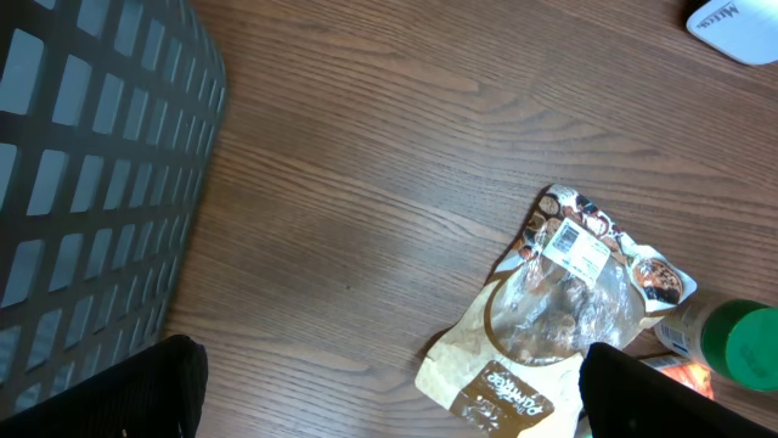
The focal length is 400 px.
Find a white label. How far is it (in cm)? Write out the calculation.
Pixel: (576, 251)
Opposite edges: (555, 235), (602, 268)
Size in the image = √((602 - 555)² + (268 - 235)²) = 57 px
Actual size ≈ 4.8 cm
Distance from the camera = focal length × actual size / size in the image = 400 × 4.8 / 57 = 33.7 cm
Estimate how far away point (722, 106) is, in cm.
37.7
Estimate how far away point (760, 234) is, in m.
0.385
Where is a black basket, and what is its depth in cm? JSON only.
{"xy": [114, 84], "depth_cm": 18.0}
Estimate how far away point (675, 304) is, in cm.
34.6
